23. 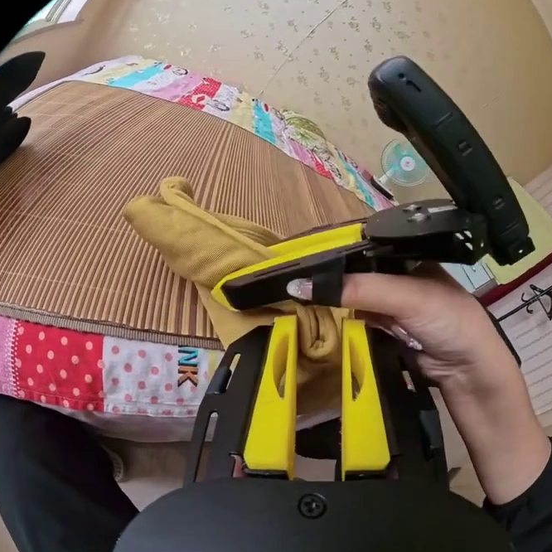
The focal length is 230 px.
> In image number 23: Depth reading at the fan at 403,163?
I'd say 1419 millimeters.
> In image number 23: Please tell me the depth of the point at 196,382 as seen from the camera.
I'd estimate 245 millimeters.
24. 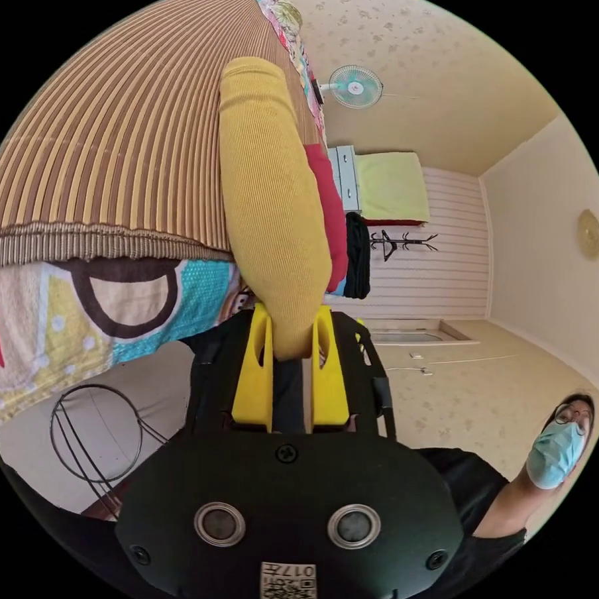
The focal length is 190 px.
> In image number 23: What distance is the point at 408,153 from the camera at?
Roughly 1369 millimeters from the viewpoint.
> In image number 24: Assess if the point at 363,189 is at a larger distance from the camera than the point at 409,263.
No.
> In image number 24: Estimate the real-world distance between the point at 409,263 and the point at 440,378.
About 1794 millimeters apart.
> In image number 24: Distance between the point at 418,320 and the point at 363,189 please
2010 millimeters or so.
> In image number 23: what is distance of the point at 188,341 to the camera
About 258 millimeters.
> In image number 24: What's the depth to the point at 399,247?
It's roughly 2268 millimeters from the lens.
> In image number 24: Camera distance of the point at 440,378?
Roughly 1029 millimeters from the viewpoint.
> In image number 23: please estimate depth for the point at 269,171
I'd say 697 millimeters.
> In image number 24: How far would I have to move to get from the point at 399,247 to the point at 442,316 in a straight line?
Around 1289 millimeters, point to point.
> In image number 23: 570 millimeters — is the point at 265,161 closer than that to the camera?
No.
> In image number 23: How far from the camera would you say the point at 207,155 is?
Around 569 millimeters.
